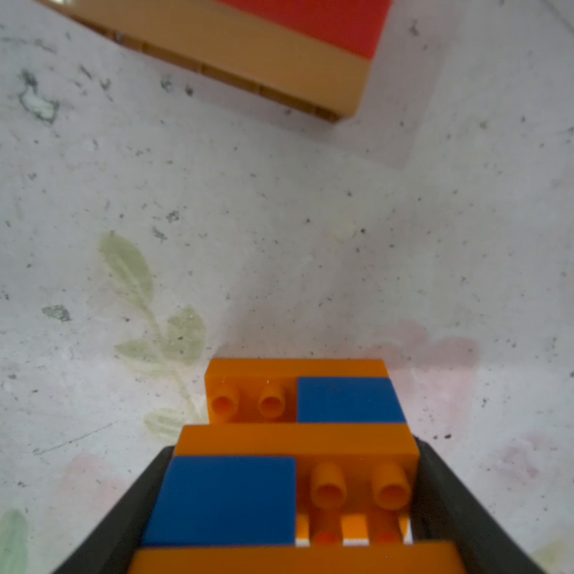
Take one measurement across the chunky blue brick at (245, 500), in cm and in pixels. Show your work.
Actual size: about 3.1 cm
Edges: (156, 501), (295, 500)
Size in pixels = sqrt((295 - 156)^2 + (501 - 500)^2) = 139 px
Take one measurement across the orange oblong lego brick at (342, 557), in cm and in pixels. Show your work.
Actual size: about 6.0 cm
Edges: (134, 557), (460, 557)
Size in pixels = 460 - 134 = 326 px
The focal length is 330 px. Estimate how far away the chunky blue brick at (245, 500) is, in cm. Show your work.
Distance = focal length * actual size / size in pixels = 330 * 3.1 / 139 = 7.4 cm
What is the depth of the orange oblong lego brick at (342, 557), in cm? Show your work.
Distance = focal length * actual size / size in pixels = 330 * 6.0 / 326 = 6.1 cm
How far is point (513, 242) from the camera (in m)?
0.104
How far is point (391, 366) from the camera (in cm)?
12.0
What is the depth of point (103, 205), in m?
0.103
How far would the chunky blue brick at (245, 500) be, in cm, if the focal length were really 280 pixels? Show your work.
Distance = focal length * actual size / size in pixels = 280 * 3.1 / 139 = 6.2 cm
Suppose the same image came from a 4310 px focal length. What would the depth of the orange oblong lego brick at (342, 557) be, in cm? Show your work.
Distance = focal length * actual size / size in pixels = 4310 * 6.0 / 326 = 79.3 cm
